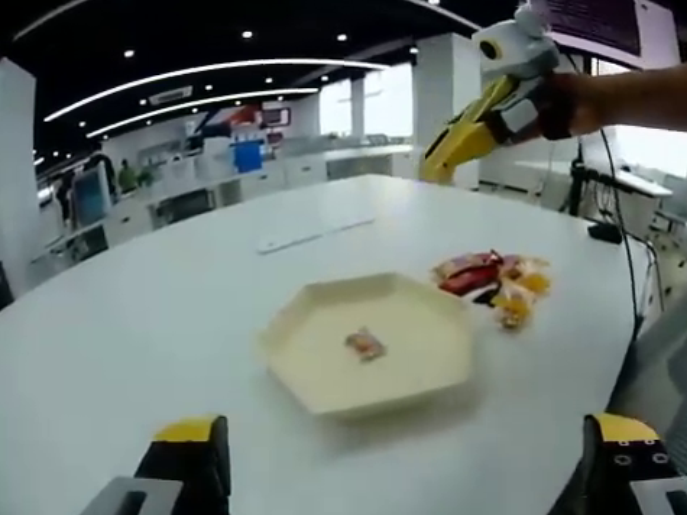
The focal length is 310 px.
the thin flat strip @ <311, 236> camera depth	647 millimetres
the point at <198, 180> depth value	2287 millimetres
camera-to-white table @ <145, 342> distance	349 millimetres
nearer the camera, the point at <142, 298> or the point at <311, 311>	The point at <311, 311>
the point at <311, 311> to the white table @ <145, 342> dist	247 millimetres
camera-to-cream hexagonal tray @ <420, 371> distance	256 millimetres
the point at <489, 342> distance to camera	284 millimetres
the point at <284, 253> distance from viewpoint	579 millimetres
